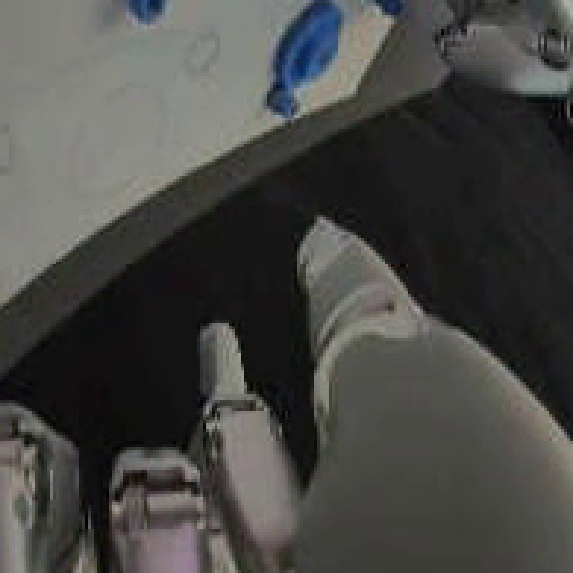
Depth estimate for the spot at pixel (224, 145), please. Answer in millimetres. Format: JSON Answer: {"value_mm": 310}
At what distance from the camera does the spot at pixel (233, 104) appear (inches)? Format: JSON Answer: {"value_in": 11.0}
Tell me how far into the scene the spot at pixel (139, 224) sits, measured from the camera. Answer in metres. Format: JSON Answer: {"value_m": 0.306}
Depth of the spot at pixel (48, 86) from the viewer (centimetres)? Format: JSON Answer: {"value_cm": 14.8}
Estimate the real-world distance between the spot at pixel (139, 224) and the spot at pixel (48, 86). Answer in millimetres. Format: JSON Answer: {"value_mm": 162}
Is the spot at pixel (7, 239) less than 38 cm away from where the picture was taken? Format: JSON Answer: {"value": true}
